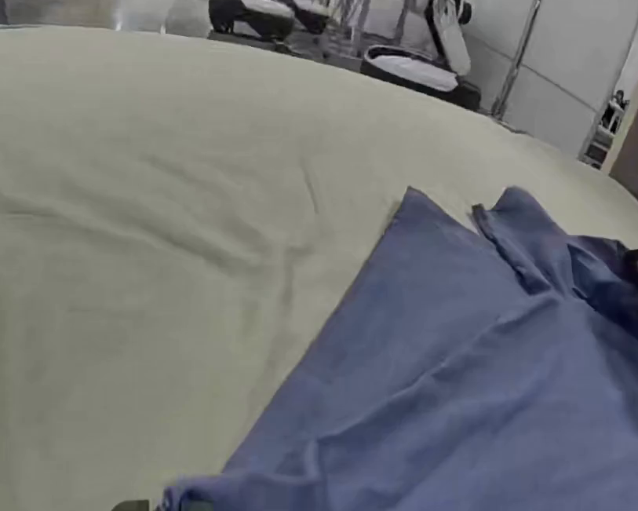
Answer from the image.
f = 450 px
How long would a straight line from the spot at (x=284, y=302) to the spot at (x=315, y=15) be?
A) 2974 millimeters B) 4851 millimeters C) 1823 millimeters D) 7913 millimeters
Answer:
B) 4851 millimeters
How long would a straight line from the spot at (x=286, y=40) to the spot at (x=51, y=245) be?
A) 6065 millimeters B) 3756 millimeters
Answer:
B) 3756 millimeters
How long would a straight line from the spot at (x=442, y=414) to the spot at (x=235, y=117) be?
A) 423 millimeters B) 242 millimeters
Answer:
A) 423 millimeters
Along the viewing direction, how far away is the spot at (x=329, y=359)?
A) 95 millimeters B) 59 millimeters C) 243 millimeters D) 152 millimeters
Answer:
C) 243 millimeters
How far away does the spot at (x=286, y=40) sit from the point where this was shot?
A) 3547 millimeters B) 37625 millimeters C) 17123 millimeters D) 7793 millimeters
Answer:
A) 3547 millimeters
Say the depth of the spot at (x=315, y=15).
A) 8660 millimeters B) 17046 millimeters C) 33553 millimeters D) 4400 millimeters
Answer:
D) 4400 millimeters
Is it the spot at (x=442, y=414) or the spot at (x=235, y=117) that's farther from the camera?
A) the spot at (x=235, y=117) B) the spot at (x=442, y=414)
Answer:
A) the spot at (x=235, y=117)
